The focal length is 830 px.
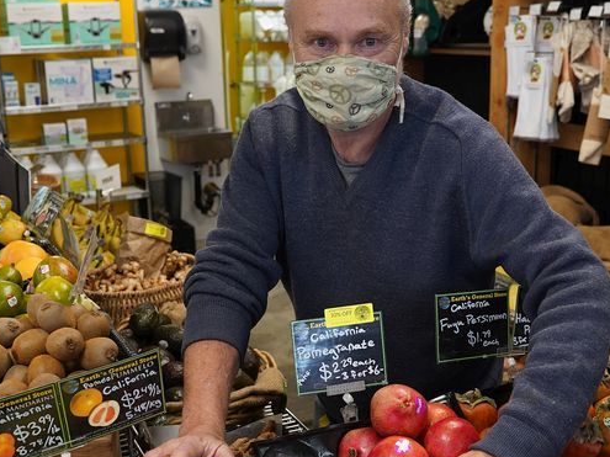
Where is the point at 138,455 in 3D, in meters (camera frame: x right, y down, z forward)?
(-0.36, 0.49, 1.76)

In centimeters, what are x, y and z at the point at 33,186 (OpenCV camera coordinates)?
(-120, -18, 366)

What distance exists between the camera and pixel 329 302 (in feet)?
6.25

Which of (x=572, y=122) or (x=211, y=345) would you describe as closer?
(x=211, y=345)

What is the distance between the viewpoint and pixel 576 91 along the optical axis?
13.4 feet

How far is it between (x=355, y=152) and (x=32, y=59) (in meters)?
5.49

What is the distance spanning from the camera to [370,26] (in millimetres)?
1671

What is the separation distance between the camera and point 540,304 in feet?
4.79

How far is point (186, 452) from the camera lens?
4.12 feet

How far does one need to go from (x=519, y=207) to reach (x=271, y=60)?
20.1 feet

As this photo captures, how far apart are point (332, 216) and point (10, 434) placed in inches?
32.5

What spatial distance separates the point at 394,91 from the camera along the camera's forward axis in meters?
1.72

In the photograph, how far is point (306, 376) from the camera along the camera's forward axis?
1.47 m

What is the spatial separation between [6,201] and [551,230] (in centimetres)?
221

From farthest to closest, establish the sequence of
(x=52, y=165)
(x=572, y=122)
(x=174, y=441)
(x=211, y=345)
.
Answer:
(x=52, y=165)
(x=572, y=122)
(x=211, y=345)
(x=174, y=441)

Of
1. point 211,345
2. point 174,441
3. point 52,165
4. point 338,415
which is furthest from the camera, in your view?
point 52,165

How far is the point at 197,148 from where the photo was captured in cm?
712

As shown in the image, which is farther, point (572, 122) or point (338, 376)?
point (572, 122)

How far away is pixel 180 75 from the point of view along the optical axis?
7245mm

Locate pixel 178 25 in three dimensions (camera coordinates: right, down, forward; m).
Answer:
(-1.07, -1.70, 7.00)

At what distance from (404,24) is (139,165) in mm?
5863

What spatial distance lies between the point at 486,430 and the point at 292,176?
2.47ft

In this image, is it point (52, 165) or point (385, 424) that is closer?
point (385, 424)
